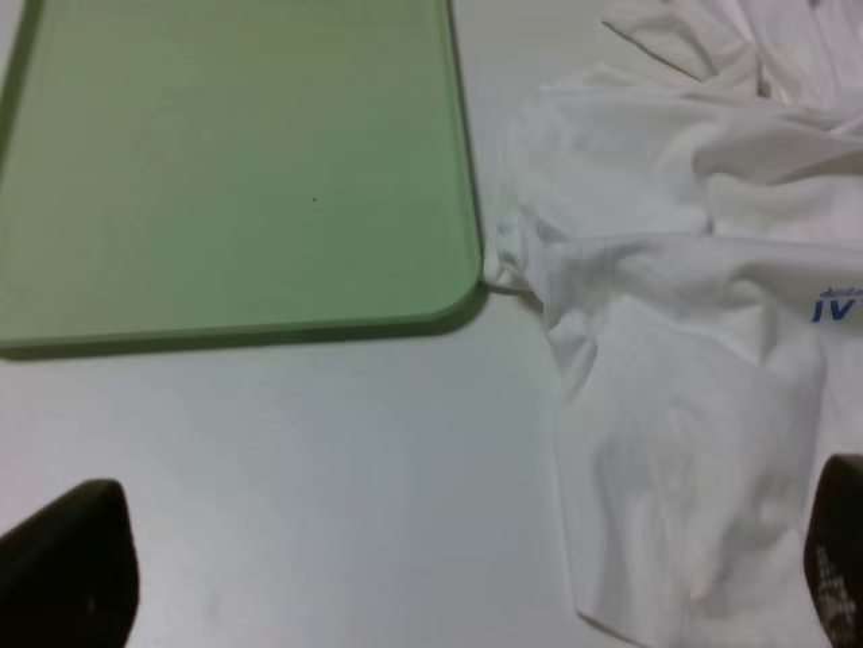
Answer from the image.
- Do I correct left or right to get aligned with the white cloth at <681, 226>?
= right
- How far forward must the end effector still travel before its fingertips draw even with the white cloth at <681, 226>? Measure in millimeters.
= 347
